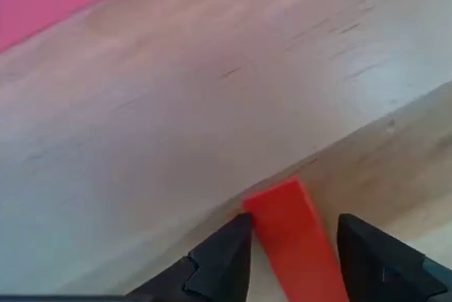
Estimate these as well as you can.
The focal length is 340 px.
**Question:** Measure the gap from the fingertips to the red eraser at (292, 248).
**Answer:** 0.8 centimetres

